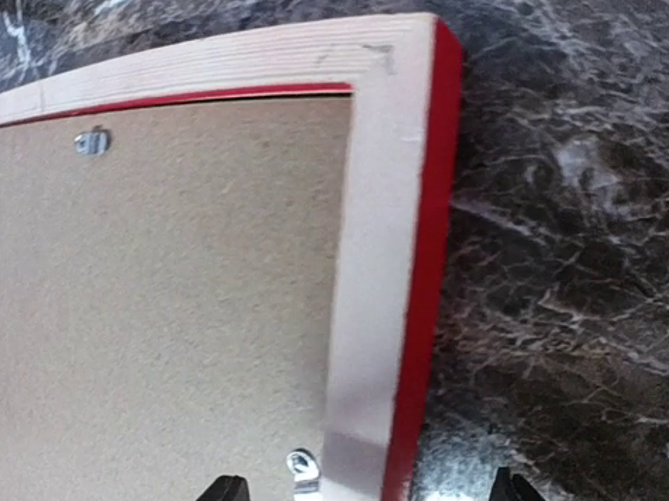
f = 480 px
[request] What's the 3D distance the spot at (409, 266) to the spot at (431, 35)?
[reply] About 0.045 meters
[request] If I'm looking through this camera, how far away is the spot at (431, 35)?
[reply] About 0.086 meters
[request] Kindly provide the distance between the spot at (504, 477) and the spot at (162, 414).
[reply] About 0.116 meters
